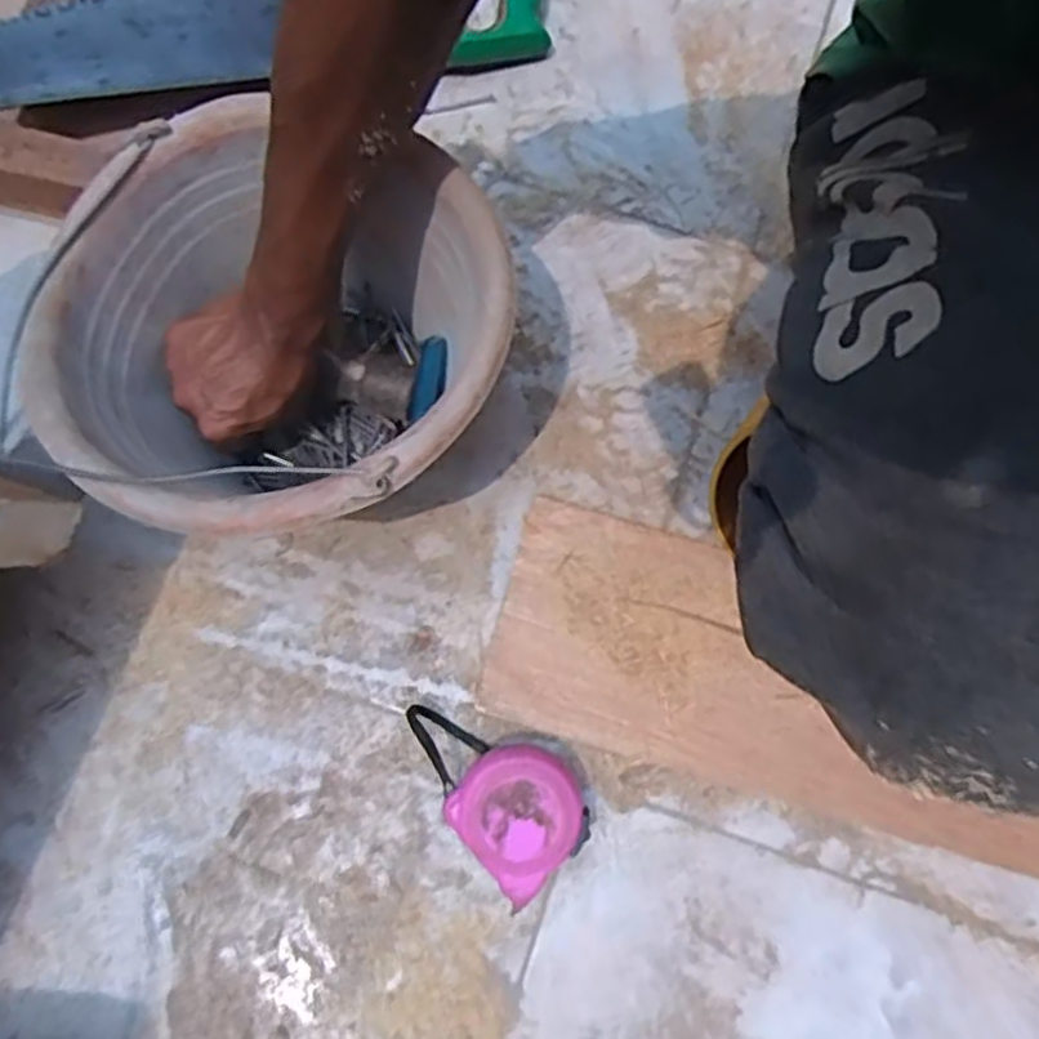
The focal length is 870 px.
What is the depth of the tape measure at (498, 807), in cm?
54.8
